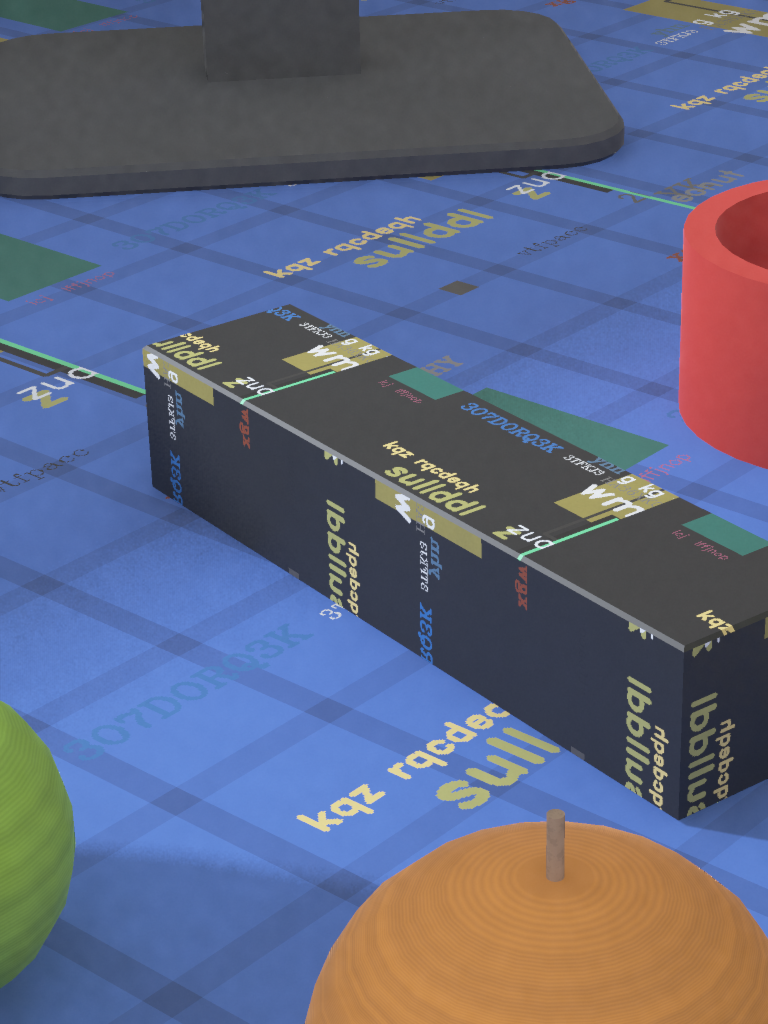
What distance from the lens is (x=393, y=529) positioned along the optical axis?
52.0cm

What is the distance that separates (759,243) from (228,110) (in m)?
0.26

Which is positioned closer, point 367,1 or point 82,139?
point 82,139

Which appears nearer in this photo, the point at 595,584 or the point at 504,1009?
the point at 504,1009

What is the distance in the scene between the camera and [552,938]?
1.075 ft

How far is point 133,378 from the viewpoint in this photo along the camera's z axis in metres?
0.67

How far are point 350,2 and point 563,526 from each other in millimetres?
423

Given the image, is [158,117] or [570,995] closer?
[570,995]

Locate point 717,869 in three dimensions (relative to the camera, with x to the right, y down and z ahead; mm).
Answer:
(61, 66, 454)

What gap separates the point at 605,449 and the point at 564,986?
0.31 metres

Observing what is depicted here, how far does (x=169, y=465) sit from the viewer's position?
59.4cm

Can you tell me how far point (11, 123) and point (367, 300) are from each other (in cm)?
19.1

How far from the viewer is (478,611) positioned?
503mm

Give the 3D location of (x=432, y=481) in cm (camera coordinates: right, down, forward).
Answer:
(1.0, -0.6, 51.7)

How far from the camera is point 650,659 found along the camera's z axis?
0.46m

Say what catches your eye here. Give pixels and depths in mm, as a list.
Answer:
- box (479, 546): 496 mm

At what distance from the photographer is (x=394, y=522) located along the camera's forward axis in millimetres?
519

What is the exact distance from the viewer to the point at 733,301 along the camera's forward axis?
59.7cm
